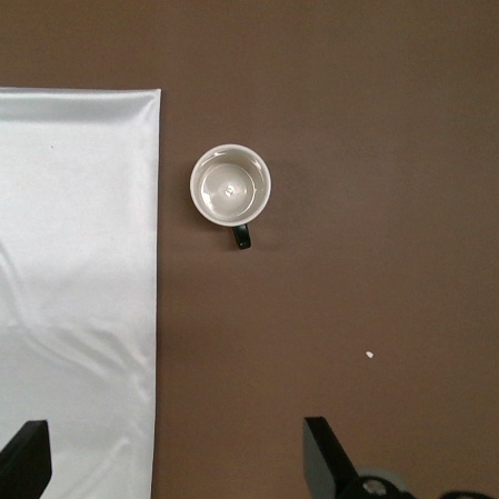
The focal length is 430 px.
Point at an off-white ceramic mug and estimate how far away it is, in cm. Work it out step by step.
Position in the image: (229, 177)
Endpoints: (215, 223), (244, 147)
Span in the image = √((244 - 215)² + (223 - 147)²) = 81 px
Actual span ≈ 10.5 cm
Distance from the camera = focal length × actual span / span in the image = 430 × 10.5 / 81 = 55.7 cm
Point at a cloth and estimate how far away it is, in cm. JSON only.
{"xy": [1, 205], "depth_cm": 60.1}
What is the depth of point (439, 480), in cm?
61.9
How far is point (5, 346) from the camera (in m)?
0.62
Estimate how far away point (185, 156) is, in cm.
58.9
